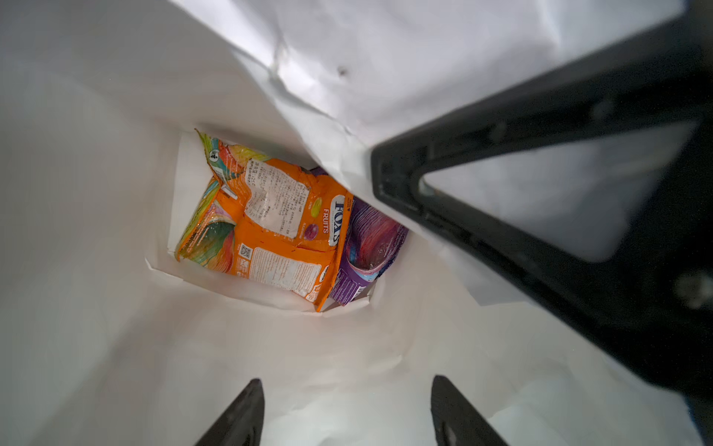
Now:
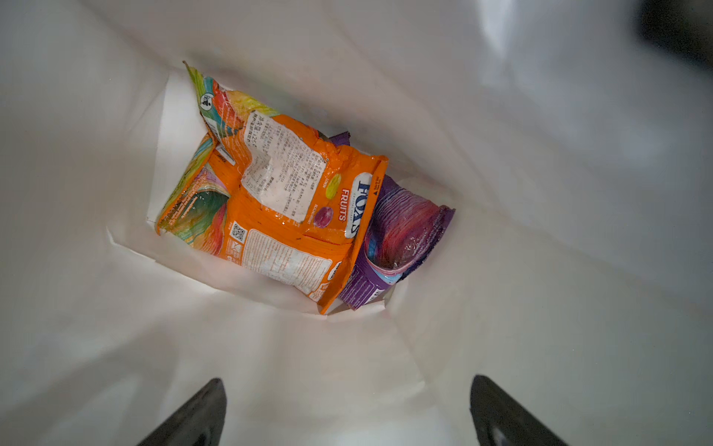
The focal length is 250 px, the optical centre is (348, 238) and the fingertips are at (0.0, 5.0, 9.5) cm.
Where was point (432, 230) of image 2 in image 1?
[397, 235]
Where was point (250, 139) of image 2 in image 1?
[249, 180]
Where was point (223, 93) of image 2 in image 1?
[226, 148]
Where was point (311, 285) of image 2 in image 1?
[306, 288]
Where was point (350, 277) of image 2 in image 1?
[337, 278]
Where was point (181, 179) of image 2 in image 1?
[194, 215]
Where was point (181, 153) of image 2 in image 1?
[192, 194]
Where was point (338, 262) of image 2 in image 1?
[326, 266]
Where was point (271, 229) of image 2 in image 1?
[271, 245]
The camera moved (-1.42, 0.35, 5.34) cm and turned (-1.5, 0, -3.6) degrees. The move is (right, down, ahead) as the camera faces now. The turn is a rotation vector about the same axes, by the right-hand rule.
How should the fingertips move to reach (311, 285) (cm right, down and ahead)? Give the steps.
Same point in image 1: (306, 288)
Lens distortion: small
Without the rotation = (306, 288) rotated by (1.5, 0, 3.6) degrees = (303, 279)
Parallax in x = 303 - 311 = -8 px, too small to triangulate
Depth by eye ~ 21.7 cm
Right of the camera ~ -3.2 cm
Down from the camera ~ 3.8 cm
From the fingertips = (right, down, depth) - fingertips = (-3.2, 3.8, 21.7) - (0.0, 5.0, 9.5) = (-3.2, -1.2, 12.2) cm
Between the fingers? no
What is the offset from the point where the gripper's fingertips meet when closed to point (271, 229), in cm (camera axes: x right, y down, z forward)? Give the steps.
Same point in image 1: (271, 245)
Lens distortion: small
Without the rotation = (271, 245) rotated by (1.5, 0, 3.6) degrees = (271, 234)
Parallax in y = 234 - 229 = 5 px, too small to triangulate
Depth by eye ~ 19.3 cm
Right of the camera = (x - centre x) * depth / focal length = (271 - 348) * 19.3 / 250 = -5.9 cm
Down from the camera = (y - centre y) * depth / focal length = (229 - 238) * 19.3 / 250 = -0.7 cm
From the fingertips = (right, down, depth) - fingertips = (-5.9, -0.7, 19.3) - (0.0, 5.0, 9.5) = (-5.9, -5.7, 9.8) cm
Between the fingers? no
